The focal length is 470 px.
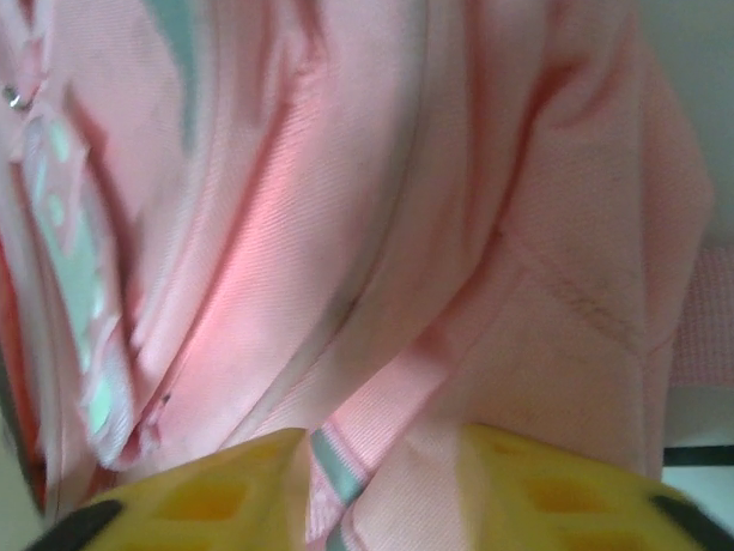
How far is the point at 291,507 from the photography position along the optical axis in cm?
8.0

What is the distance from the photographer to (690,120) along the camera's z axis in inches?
3.65

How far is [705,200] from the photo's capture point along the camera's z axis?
8.2cm

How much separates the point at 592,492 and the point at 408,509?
44 mm

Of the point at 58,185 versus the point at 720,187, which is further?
the point at 58,185

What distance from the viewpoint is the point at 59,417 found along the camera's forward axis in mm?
188

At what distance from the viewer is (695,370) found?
0.295 feet

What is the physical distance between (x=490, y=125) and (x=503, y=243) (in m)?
0.021

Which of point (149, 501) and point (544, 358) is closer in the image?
point (149, 501)

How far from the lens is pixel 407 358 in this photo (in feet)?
0.317

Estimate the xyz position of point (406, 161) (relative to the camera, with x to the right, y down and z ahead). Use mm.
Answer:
(7, -19, 79)

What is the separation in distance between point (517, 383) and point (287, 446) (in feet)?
0.143

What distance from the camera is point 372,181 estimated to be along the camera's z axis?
81 mm

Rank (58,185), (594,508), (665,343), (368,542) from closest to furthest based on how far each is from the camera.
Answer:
(594,508), (665,343), (368,542), (58,185)

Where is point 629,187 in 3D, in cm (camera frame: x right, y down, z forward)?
(4.5, -1.5, 8.0)

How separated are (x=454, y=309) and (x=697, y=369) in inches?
1.90

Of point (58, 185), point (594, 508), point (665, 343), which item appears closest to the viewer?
point (594, 508)

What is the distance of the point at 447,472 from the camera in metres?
0.093

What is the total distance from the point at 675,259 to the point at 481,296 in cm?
3.5

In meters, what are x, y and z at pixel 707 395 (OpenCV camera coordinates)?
(0.065, 0.023, 0.089)

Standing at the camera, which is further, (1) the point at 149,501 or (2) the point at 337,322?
(2) the point at 337,322

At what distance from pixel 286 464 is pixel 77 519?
0.096ft

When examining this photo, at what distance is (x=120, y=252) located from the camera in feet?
0.440
